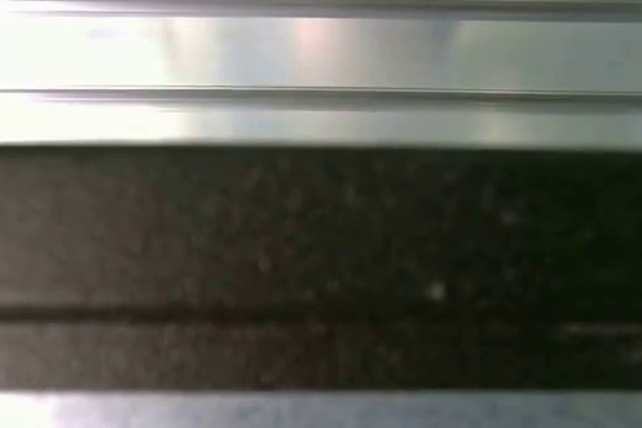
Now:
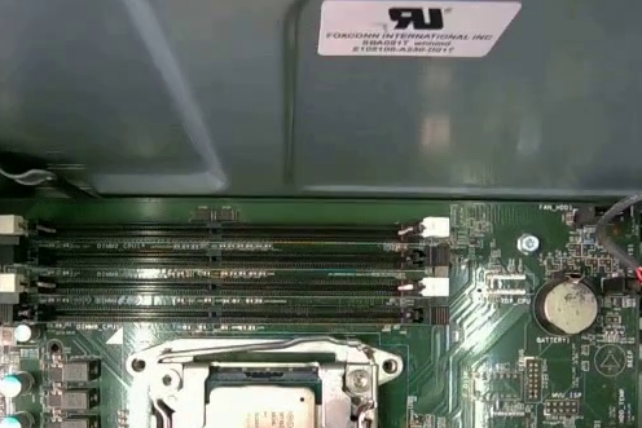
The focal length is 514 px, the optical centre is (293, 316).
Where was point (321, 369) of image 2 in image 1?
out of view
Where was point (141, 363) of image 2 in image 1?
out of view
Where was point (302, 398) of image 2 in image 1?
out of view
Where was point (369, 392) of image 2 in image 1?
out of view
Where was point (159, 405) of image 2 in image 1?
out of view
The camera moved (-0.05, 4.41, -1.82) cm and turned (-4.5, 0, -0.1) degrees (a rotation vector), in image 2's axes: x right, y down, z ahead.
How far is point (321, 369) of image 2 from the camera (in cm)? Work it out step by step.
Same point in image 1: out of view, so can't triangulate
Depth ≈ 18.6 cm
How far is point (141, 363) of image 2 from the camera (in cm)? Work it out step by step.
Same point in image 1: out of view, so can't triangulate
Depth ≈ 19.3 cm
